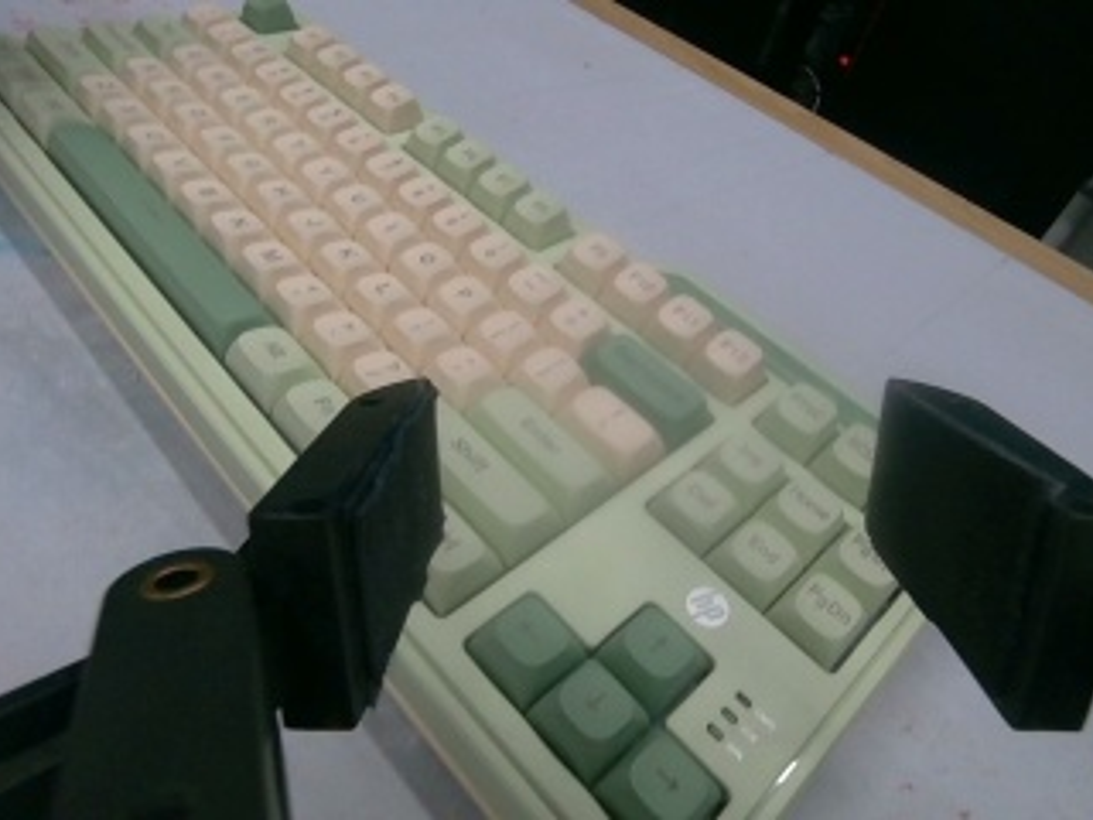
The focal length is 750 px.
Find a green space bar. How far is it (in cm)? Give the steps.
Location: (189, 271)
Endpoints: (129, 254), (179, 212)
Size in pixels = sqrt((179 - 129)**2 + (254 - 212)**2) = 65 px
Physical size ~ 1.8 cm
Distance from the camera = focal length * physical size / size in pixels = 750 * 1.8 / 65 = 20.8 cm
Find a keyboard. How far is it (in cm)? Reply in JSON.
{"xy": [312, 247], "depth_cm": 22.4}
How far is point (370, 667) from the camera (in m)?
0.074
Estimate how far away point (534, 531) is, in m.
0.170
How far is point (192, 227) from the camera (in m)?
0.225
